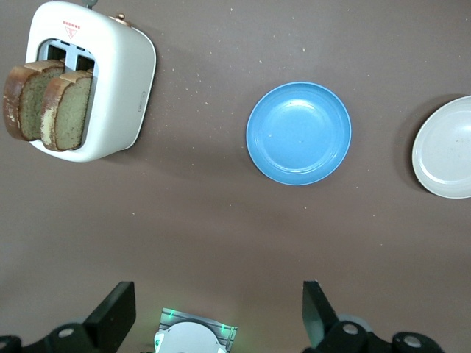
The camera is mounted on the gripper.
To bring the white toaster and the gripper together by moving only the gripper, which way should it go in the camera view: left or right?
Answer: left
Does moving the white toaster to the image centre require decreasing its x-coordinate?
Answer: no
